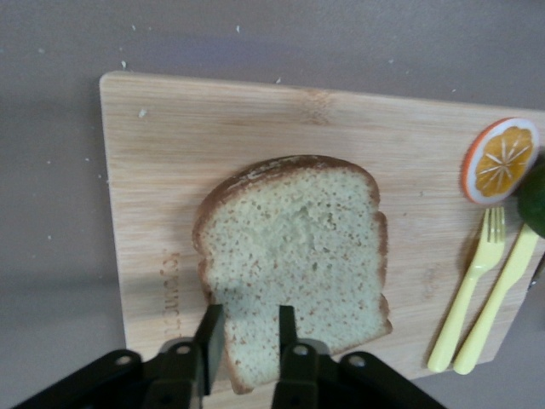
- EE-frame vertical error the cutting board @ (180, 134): Up 3.7 inches
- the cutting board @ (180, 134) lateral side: Left
